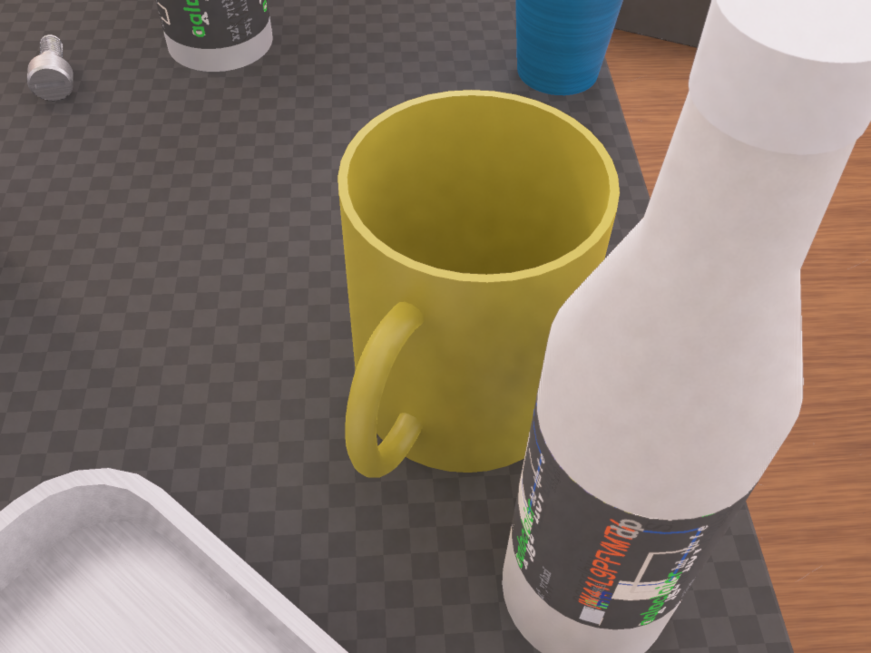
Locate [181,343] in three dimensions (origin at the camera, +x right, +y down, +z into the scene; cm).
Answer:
(-11.1, 0.7, 38.0)

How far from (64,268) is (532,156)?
227 mm

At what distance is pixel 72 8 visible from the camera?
1.763 ft

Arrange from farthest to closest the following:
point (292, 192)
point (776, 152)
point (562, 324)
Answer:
point (292, 192)
point (562, 324)
point (776, 152)

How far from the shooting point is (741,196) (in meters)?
0.148

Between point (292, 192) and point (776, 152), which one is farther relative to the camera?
point (292, 192)

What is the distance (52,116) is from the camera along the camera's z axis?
473mm

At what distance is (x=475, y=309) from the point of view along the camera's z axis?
264mm

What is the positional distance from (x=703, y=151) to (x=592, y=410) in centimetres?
6.7

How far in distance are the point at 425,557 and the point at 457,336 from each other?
3.73 inches

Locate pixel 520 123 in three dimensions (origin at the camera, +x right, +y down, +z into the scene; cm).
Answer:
(3.0, -7.3, 31.4)

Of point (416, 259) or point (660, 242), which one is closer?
point (660, 242)

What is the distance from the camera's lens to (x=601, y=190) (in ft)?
0.962

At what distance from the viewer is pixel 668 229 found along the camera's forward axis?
164mm

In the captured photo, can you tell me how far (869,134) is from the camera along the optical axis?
174.3 centimetres

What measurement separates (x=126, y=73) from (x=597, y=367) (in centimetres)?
40.4

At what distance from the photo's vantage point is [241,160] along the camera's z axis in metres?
0.454
